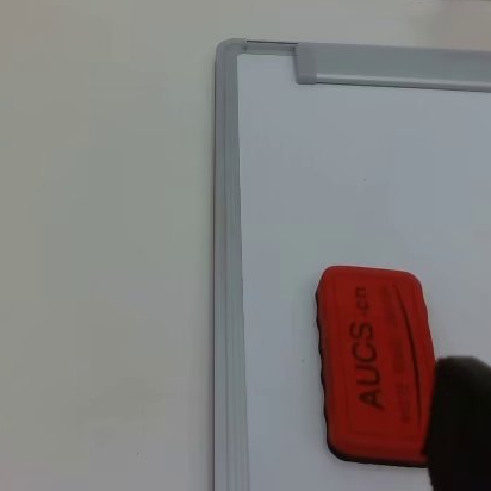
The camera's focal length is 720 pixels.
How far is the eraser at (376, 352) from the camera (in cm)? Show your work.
Physical span ≈ 11.0 cm
Endpoints: (372, 269), (382, 464)
Span in pixels = √((382 − 372)² + (464 − 269)²) = 195 px
Distance from the camera = focal length × physical span / span in pixels = 720 × 11.0 / 195 = 40.6 cm
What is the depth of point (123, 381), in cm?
39.6
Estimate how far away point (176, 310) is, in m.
0.427
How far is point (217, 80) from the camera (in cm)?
56.2
